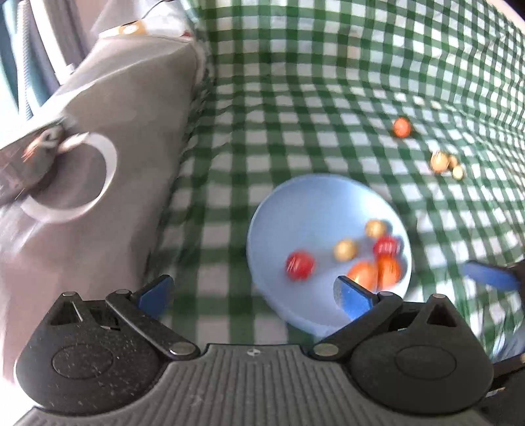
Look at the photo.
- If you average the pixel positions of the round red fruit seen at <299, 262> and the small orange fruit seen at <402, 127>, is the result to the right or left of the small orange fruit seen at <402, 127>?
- Left.
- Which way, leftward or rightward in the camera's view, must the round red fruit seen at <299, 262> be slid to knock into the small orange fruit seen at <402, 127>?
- Rightward.
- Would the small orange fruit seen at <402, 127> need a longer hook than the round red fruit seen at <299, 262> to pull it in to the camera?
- Yes.
